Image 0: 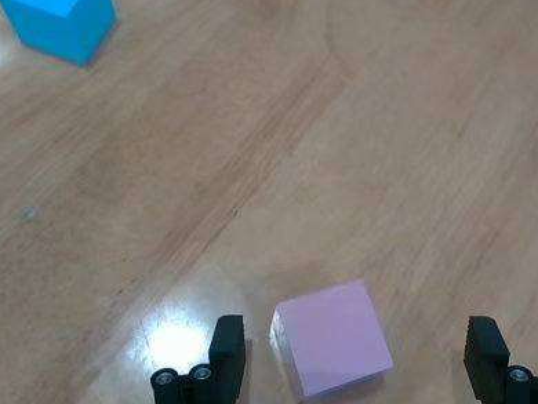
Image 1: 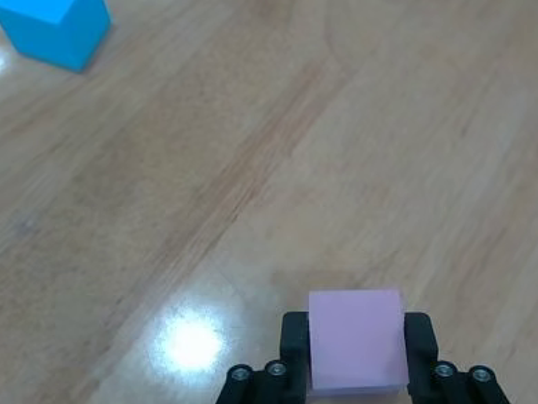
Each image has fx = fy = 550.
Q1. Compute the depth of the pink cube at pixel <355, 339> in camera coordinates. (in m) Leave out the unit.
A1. 0.158

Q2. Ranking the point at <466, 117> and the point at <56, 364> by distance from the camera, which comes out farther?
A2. point at <466, 117>

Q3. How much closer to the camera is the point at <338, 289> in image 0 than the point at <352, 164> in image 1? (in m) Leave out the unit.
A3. 0.048

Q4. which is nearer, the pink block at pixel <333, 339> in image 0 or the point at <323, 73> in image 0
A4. pink block at pixel <333, 339> in image 0

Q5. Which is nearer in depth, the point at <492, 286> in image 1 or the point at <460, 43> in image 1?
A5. point at <492, 286> in image 1

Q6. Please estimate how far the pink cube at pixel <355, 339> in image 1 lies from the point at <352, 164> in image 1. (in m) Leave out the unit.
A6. 0.087

